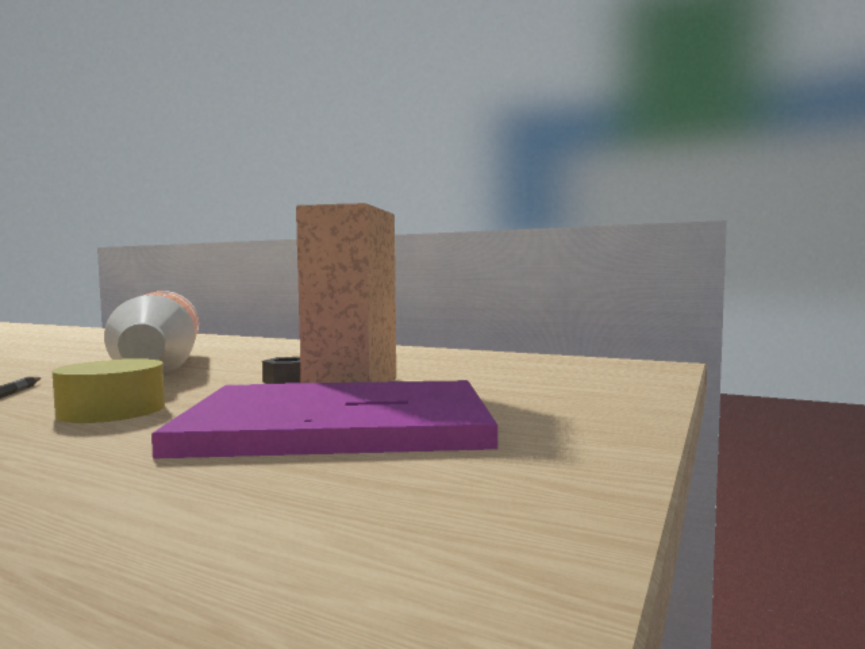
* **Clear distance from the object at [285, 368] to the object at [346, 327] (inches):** 0.6
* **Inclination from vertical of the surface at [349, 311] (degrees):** 0
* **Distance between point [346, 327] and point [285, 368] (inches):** 2.9
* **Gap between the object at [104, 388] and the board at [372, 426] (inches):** 1.3
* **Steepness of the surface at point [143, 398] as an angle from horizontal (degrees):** 90
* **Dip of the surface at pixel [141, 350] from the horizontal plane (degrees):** 90
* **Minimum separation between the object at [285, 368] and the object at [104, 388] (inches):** 3.0
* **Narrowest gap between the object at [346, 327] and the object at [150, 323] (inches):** 4.2
